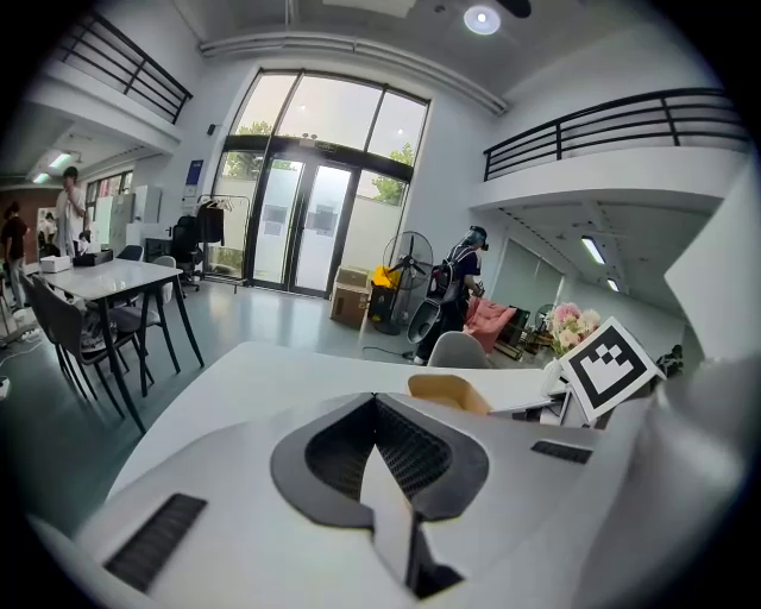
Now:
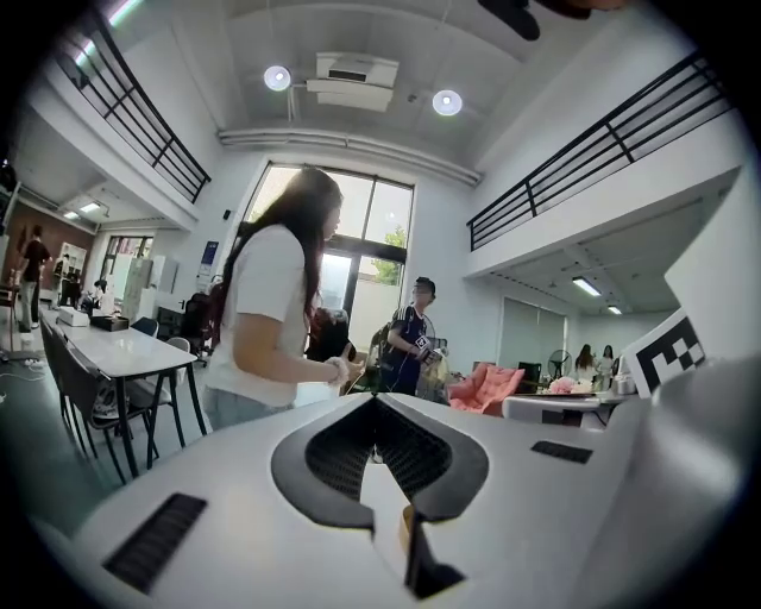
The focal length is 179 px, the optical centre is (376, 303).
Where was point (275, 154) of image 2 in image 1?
[267, 60]
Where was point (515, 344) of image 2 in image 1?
[509, 286]
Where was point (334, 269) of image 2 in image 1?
[331, 183]
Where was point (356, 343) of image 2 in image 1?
[350, 262]
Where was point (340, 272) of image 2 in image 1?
[337, 187]
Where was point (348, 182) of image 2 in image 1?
[353, 90]
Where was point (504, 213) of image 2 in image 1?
[526, 149]
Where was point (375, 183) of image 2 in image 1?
[384, 93]
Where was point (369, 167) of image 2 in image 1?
[379, 74]
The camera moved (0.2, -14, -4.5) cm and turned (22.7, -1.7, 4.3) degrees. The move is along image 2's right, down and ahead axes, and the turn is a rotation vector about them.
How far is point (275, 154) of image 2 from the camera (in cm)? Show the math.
Match in image 1: (267, 60)
Lens distortion: too large to triangulate
Estimated depth ≈ 295.8 cm
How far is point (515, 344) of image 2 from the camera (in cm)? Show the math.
Match in image 1: (509, 286)
Lens distortion: too large to triangulate
Estimated depth ≈ 343.5 cm
